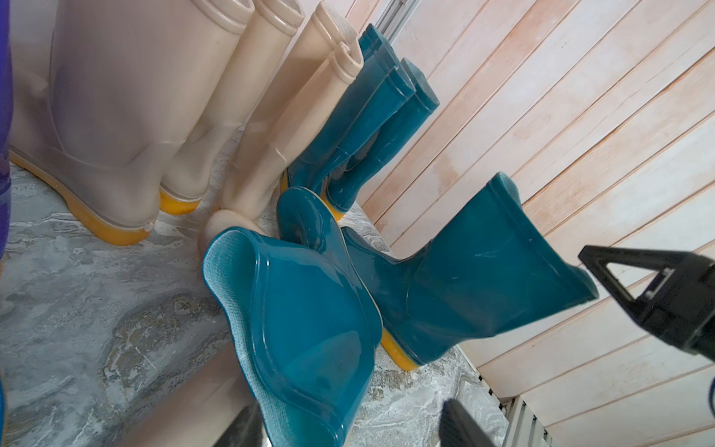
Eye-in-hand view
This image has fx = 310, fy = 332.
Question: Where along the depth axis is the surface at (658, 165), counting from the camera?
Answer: Estimated at 19.1 inches.

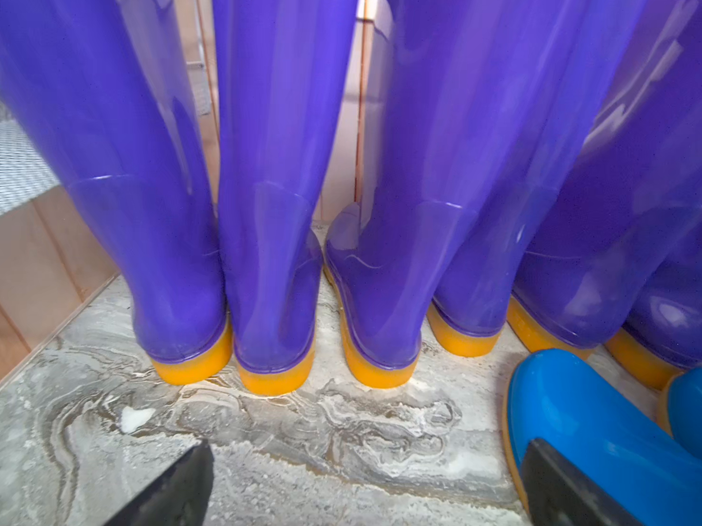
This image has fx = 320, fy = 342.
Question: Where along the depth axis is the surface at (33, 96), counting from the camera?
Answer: Estimated at 4.9 inches.

